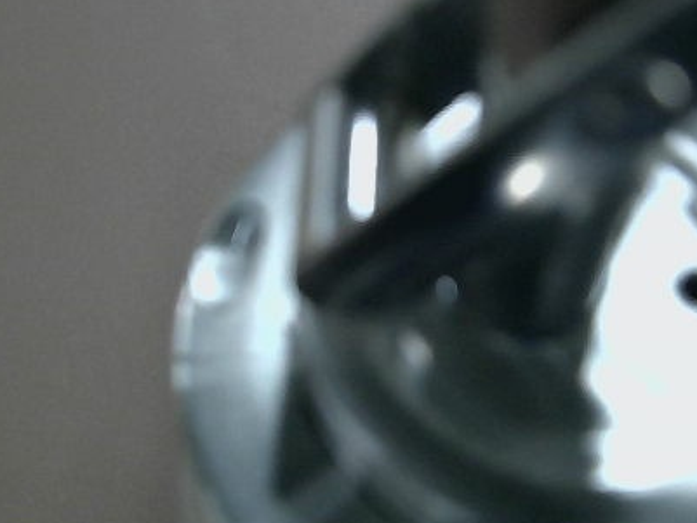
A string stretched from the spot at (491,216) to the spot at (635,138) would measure 1.3 inches.
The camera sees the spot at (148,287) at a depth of 9.6 inches.
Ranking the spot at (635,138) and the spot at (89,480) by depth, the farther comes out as the spot at (89,480).
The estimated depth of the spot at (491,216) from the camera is 5.9 inches.
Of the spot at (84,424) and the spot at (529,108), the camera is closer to the spot at (529,108).
